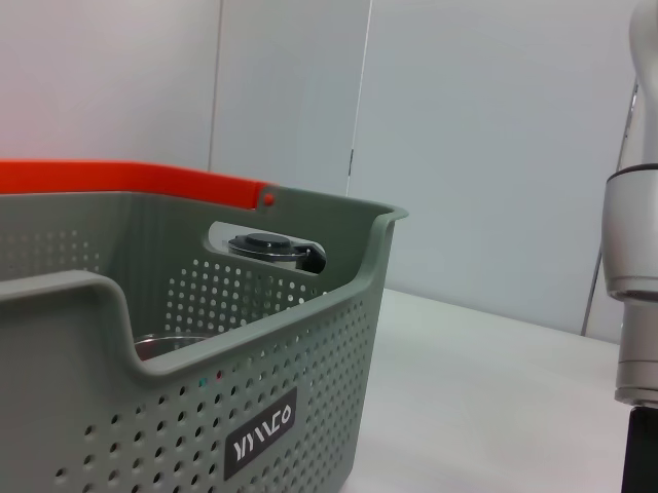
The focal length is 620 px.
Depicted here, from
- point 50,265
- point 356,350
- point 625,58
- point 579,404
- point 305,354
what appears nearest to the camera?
point 305,354

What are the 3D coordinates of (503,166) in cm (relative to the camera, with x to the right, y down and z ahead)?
(25.5, -11.8, 88.6)

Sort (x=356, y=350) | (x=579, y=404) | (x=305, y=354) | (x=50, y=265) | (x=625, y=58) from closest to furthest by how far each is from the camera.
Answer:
(x=305, y=354) < (x=356, y=350) < (x=50, y=265) < (x=579, y=404) < (x=625, y=58)

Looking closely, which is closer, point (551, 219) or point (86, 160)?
point (86, 160)

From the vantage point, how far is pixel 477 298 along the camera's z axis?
927mm

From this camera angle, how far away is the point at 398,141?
95.8 cm

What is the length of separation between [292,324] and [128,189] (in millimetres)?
284

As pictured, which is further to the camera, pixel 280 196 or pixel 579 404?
pixel 579 404

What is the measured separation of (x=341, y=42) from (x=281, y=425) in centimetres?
72.6

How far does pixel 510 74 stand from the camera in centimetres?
86.8

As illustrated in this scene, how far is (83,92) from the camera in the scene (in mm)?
508

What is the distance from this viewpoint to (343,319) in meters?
0.349

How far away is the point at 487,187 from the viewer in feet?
2.954

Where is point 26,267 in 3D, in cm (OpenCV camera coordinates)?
(-20.9, 1.2, 44.7)

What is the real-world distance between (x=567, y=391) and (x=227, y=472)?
48.0 cm

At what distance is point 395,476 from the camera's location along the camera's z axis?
447mm

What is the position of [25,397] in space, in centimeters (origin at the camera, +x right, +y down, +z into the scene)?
(-8.1, 4.0, 17.3)

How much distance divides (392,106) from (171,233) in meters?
0.536

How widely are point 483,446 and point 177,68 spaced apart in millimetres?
434

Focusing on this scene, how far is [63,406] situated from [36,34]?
37.2 cm

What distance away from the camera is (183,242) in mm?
516

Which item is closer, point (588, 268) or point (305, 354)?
point (305, 354)

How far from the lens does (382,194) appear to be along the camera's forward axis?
0.980 meters
